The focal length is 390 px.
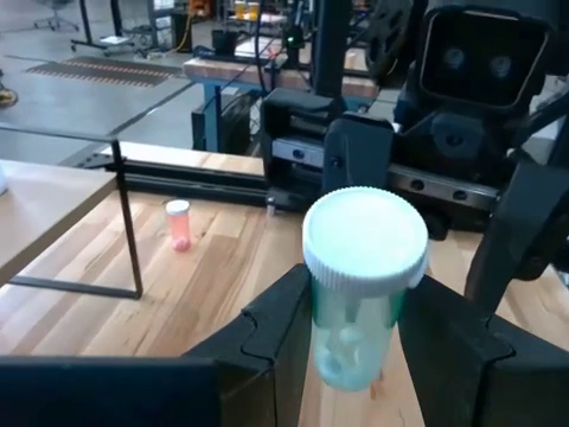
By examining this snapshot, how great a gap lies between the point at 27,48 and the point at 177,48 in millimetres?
1676

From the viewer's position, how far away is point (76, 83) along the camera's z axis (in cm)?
402.1

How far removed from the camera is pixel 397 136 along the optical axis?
0.174 m

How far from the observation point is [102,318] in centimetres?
40.2

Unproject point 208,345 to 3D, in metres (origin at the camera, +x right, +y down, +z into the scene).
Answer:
(-0.012, 0.022, 0.064)

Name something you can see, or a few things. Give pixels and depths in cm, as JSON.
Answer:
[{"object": "pale green bottle", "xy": [360, 285], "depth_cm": 8.1}, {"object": "matt white ribbed cap", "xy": [365, 239], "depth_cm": 8.6}, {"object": "medicine bottle", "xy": [356, 311], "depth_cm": 8.8}]

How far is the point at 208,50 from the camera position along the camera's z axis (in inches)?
66.06

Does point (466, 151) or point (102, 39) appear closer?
point (466, 151)

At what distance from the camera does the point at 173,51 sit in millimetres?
5403

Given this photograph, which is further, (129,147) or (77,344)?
(129,147)

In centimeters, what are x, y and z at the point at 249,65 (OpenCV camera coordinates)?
(-13.2, -57.7, 152.5)

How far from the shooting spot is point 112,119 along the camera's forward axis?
127.71 inches

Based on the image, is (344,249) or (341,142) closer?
(344,249)

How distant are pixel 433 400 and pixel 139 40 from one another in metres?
5.890

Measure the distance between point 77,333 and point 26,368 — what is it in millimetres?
402

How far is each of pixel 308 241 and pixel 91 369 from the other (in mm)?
57

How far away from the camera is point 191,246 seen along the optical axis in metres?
0.511

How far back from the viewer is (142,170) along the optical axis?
655mm
